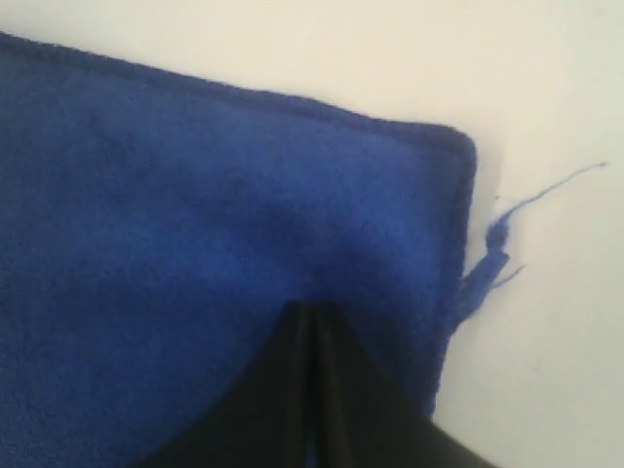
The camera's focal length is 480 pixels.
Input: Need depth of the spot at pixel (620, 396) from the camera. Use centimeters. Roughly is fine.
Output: The camera is 11 centimeters from the spot at pixel (620, 396).
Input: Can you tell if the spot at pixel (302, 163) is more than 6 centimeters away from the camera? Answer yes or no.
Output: yes
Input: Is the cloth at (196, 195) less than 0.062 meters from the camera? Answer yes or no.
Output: no
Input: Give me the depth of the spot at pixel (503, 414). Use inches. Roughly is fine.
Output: 5 inches, roughly.
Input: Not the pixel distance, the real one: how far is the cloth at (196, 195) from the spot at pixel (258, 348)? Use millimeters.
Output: roughly 42 millimeters
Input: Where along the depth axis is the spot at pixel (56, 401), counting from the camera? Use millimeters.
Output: The camera is 118 millimeters from the spot at pixel (56, 401).
